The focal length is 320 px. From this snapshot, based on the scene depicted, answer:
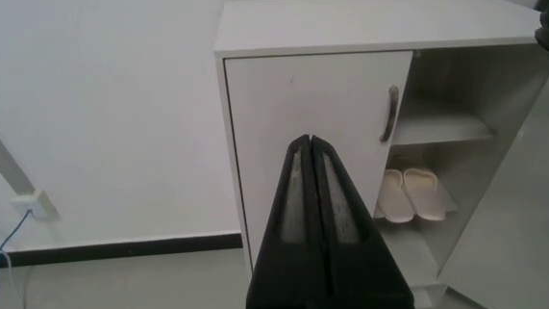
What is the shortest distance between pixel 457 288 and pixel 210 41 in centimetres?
78.0

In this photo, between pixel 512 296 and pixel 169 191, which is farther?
pixel 169 191

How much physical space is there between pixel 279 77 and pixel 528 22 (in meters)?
0.352

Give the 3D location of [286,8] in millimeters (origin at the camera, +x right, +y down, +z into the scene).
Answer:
(19, -231, 504)

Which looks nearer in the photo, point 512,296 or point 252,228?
point 252,228

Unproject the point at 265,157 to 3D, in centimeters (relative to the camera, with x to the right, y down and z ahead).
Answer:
(-1.2, 0.4, 45.7)

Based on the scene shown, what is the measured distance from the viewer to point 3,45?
598mm

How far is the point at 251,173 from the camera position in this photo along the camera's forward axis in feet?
1.549

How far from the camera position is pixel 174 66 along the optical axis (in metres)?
0.641

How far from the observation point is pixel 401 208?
671 mm

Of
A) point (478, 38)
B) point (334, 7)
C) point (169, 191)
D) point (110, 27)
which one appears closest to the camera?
point (478, 38)

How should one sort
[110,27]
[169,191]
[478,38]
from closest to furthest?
[478,38], [110,27], [169,191]

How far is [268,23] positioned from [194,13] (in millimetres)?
220

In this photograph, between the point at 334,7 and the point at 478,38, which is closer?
the point at 478,38

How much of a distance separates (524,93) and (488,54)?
0.383 feet

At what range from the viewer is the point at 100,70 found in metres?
0.636

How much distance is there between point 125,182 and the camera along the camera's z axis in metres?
0.811

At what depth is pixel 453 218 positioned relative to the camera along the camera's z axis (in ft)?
2.281

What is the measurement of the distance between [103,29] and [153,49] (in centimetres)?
8.9

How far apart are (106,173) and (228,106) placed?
21.28 inches

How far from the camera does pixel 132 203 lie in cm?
85.7

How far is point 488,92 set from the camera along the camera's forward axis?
568 millimetres

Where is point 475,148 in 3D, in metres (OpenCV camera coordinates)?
(0.396, -0.011, 0.610)
